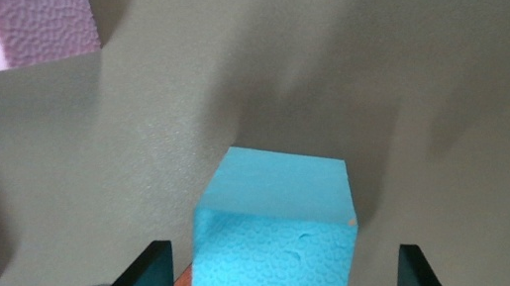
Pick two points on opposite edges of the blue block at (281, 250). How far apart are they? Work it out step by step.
Actual size ≈ 5.8 cm
Endpoints: (193, 241), (351, 257)
Apparent size = √((351 - 193)² + (257 - 241)²) = 159 px
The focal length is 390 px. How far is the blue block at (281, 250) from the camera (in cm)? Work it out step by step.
Distance from the camera = focal length · actual size / apparent size = 390 · 5.8 / 159 = 14.2 cm
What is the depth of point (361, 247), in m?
0.210
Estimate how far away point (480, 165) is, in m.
0.197
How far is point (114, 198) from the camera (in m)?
0.201
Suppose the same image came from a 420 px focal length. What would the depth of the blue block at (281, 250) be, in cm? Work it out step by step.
Distance from the camera = focal length · actual size / apparent size = 420 · 5.8 / 159 = 15.3 cm
